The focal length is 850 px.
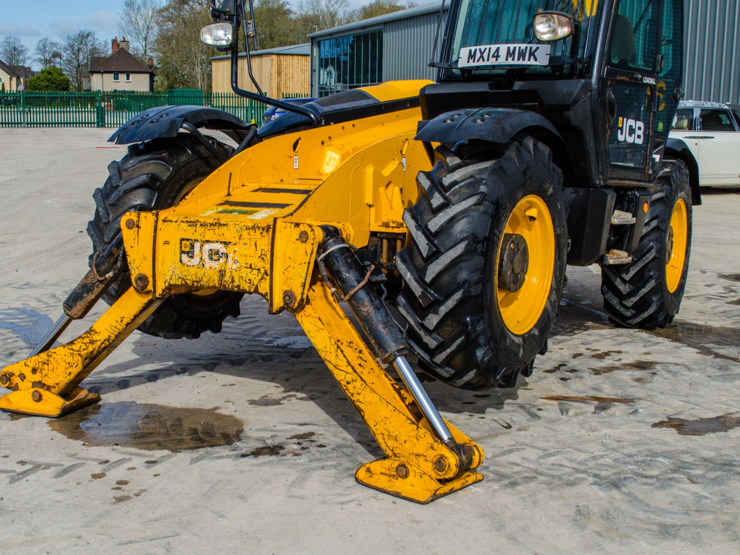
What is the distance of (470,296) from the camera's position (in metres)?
3.96

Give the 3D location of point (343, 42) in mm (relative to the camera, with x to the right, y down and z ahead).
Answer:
(-1053, -9384, 34161)

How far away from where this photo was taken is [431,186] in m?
4.16

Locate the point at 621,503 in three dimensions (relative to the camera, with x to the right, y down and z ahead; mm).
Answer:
(1052, 944, 3566)

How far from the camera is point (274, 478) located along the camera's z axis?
378cm

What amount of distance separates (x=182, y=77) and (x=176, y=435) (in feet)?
216

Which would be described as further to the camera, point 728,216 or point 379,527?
point 728,216

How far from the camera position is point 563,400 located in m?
4.91

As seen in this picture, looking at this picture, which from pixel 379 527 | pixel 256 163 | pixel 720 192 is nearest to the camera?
pixel 379 527

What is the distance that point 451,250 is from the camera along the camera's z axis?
3963 mm

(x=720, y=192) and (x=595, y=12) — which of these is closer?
(x=595, y=12)

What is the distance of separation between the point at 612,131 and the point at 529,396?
1.85 metres

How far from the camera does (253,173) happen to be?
16.5ft

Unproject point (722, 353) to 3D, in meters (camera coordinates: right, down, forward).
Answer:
(2.47, 0.53, 5.98)

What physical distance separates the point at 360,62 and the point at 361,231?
29.7 meters

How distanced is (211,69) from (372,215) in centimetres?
6103

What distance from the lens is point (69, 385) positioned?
4507 millimetres

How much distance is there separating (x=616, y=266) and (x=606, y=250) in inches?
23.1

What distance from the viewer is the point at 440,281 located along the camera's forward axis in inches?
157

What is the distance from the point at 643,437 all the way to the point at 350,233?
182 cm

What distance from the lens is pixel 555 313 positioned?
4.70 metres

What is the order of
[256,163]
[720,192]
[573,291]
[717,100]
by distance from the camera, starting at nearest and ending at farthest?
[256,163] → [573,291] → [720,192] → [717,100]

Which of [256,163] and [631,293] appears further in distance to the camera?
[631,293]
